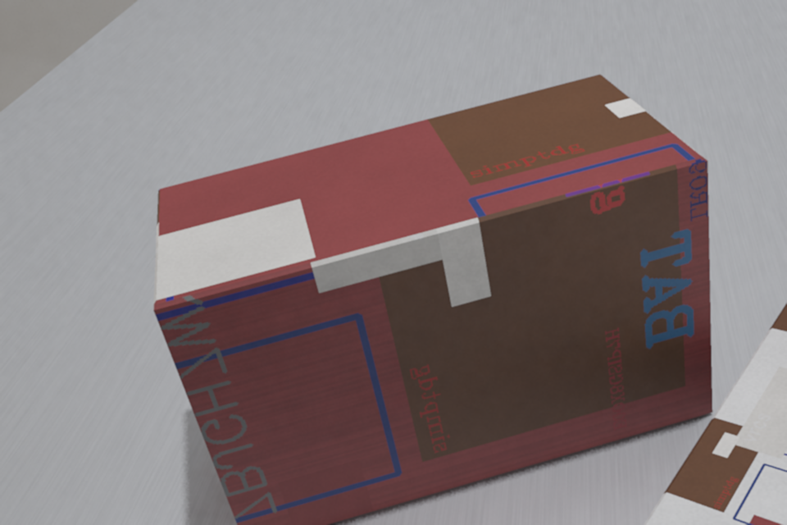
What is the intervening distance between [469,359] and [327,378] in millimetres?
34

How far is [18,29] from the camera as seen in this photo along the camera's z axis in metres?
4.165

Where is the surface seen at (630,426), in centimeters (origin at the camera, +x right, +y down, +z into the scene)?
(6.1, 4.2, 24.5)

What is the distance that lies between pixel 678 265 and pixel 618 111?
4.3cm

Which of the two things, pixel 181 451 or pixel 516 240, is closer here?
pixel 516 240

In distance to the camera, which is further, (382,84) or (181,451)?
(382,84)

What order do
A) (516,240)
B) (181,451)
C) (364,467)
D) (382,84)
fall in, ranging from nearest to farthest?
(516,240) → (364,467) → (181,451) → (382,84)

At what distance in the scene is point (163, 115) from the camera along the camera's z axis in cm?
52.4

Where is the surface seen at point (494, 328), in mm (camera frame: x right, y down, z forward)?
(24, 15, 221)

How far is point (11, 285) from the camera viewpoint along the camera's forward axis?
38.6cm

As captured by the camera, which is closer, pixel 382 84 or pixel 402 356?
pixel 402 356

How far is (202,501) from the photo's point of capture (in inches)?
10.12

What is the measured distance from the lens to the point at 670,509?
0.640 ft

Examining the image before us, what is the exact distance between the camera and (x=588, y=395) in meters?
0.236

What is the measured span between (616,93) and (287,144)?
0.234 meters

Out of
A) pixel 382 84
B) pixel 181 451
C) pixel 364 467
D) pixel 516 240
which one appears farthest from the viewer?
pixel 382 84

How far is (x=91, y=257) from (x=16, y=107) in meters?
0.239

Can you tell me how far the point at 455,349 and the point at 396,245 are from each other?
0.106 feet

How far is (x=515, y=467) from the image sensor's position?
24.3cm

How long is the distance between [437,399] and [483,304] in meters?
0.028

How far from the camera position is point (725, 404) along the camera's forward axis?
8.57 inches

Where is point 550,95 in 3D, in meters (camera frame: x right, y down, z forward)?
(0.042, -0.045, 0.255)

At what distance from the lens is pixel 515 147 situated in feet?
0.762
